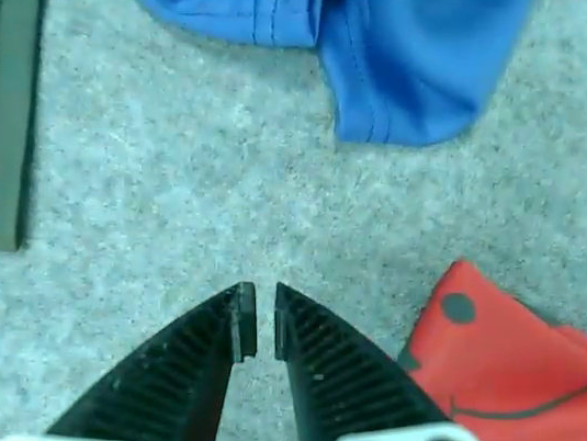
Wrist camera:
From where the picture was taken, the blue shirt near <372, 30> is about 144 mm away.
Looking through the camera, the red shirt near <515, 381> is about 171 mm away.
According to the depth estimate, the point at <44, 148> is 156 mm from the camera.
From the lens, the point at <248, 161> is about 163 mm away.
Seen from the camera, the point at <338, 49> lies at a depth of 154 mm.
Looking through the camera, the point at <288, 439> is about 175 mm away.
